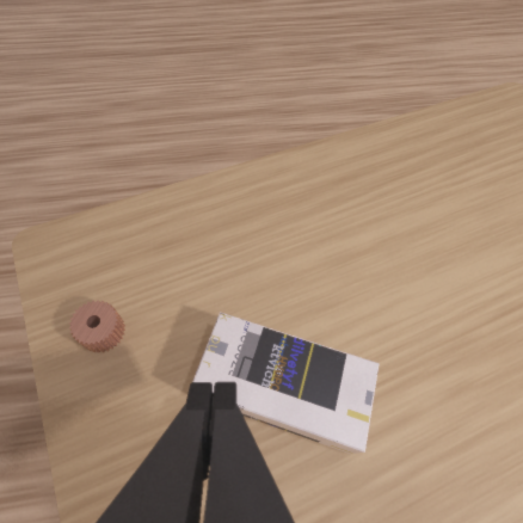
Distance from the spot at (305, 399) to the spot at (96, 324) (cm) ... 13.8
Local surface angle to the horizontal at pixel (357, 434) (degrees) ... 0
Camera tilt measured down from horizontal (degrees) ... 59
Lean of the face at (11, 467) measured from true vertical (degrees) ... 90
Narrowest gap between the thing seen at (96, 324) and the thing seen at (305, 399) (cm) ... 5.8
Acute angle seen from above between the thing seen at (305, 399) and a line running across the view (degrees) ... 17
